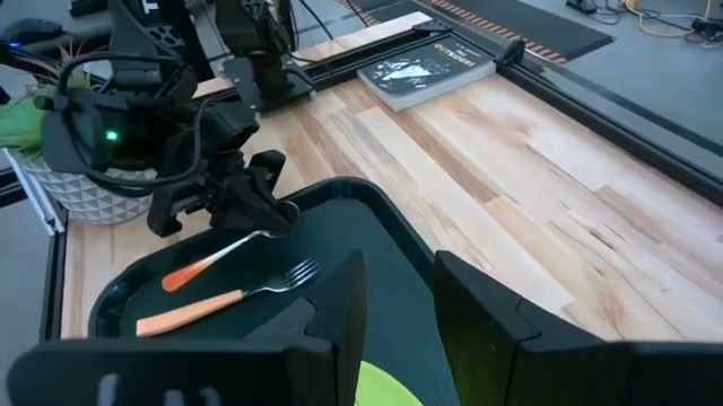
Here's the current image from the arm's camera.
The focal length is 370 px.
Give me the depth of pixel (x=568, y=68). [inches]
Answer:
About 93.8 inches.
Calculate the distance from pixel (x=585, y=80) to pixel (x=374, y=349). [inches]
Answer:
About 99.5 inches.
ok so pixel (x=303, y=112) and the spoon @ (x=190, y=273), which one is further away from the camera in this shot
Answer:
Pixel (x=303, y=112).
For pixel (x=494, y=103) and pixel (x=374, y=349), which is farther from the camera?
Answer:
Pixel (x=494, y=103).
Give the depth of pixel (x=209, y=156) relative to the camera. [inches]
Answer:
About 14.5 inches.
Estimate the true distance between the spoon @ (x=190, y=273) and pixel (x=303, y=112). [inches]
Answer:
About 13.7 inches.
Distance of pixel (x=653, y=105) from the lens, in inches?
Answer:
About 80.9 inches.
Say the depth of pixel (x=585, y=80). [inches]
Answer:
About 89.5 inches.
